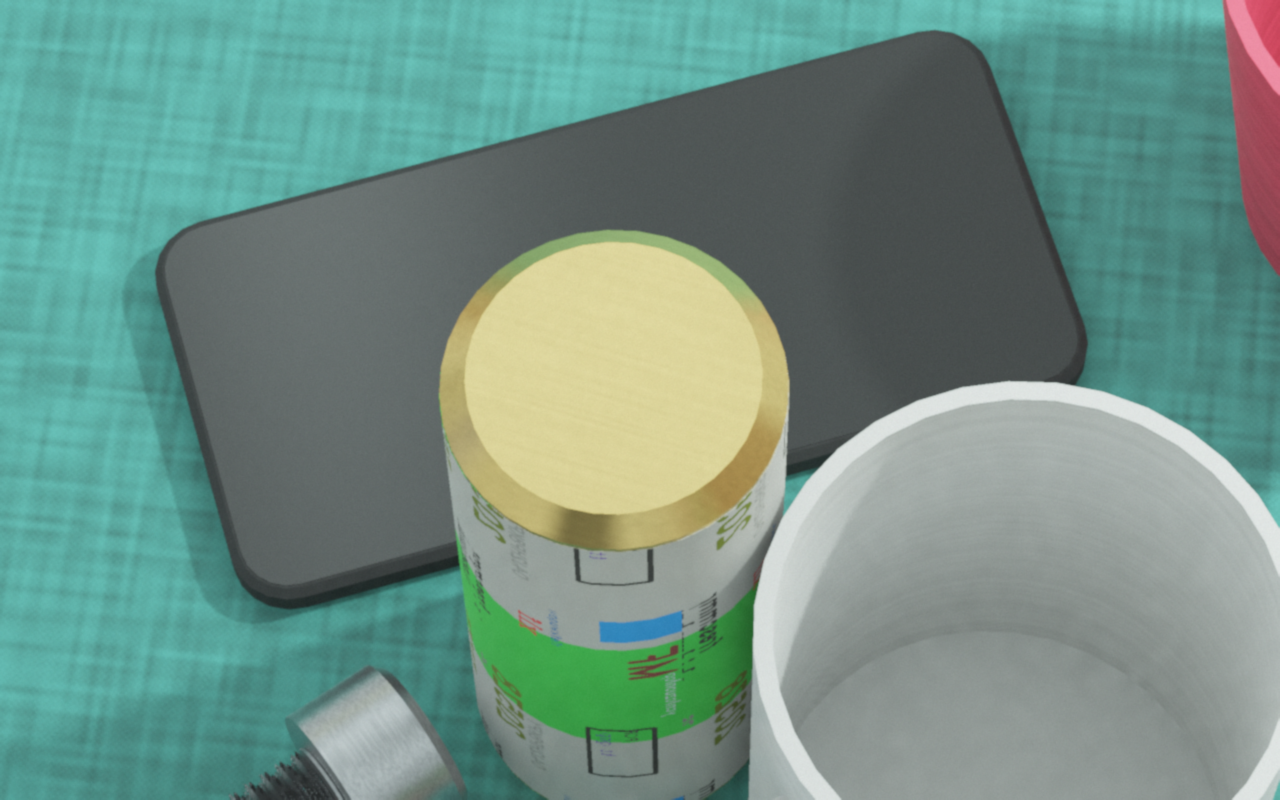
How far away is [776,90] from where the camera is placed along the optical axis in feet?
2.818

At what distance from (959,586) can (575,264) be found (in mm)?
125

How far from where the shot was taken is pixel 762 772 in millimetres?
734

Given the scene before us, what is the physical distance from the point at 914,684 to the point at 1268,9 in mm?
137

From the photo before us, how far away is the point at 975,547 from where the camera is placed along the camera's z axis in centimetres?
78.3

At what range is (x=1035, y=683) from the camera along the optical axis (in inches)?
32.11

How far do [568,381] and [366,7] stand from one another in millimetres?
197

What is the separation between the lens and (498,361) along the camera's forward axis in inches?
27.52

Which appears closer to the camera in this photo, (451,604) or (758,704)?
(758,704)

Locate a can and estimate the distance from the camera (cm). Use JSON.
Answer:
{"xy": [615, 510], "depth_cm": 68.9}

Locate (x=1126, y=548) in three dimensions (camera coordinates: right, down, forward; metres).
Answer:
(0.081, 0.025, 0.769)

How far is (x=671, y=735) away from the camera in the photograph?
770mm

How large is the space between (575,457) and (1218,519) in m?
0.109

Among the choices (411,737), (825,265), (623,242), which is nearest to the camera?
(623,242)

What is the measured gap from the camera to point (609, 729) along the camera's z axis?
2.505 feet

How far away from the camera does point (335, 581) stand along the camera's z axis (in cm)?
82.1

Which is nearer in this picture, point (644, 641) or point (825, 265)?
point (644, 641)

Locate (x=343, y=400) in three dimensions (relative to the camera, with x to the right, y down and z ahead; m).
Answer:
(-0.053, 0.000, 0.834)
